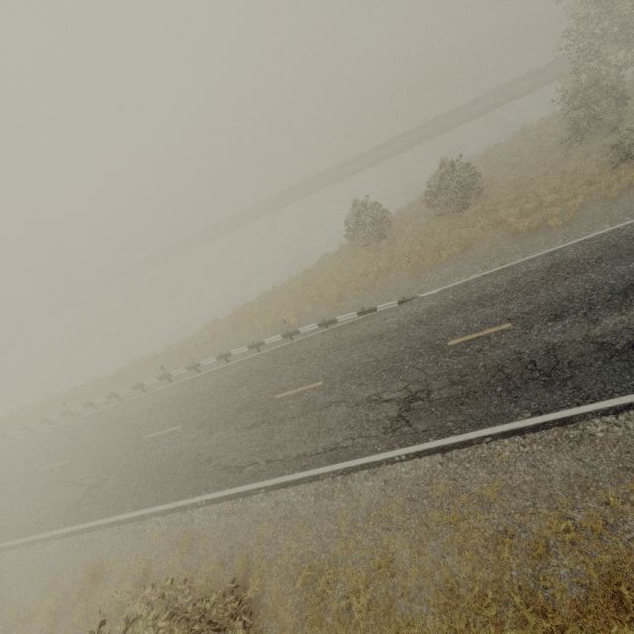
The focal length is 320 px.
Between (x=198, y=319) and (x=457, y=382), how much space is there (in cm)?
2100

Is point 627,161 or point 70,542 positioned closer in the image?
point 70,542

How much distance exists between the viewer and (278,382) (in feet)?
47.4

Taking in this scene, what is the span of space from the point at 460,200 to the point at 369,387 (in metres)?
13.7

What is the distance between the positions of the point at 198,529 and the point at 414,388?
8887 millimetres

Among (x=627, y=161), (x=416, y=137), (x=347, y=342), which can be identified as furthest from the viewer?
(x=416, y=137)

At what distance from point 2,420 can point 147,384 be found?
17.5m

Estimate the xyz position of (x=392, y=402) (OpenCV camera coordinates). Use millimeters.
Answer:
(2648, 2995, 11078)

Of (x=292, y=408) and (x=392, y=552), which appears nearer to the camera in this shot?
(x=392, y=552)

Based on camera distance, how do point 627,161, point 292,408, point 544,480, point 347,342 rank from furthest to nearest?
1. point 627,161
2. point 347,342
3. point 292,408
4. point 544,480

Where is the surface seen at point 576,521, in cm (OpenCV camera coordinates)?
(575, 454, 703)

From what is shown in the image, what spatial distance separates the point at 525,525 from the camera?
7.34 m

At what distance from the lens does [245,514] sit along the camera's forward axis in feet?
34.7

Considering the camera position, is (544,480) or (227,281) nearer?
(544,480)

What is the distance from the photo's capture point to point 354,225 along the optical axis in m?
21.7

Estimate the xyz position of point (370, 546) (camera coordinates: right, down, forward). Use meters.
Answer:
(1.42, 6.04, 8.34)

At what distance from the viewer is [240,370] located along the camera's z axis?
16.6 m

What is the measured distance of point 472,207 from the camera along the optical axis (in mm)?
19328

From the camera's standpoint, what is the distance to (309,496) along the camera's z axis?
1006 cm
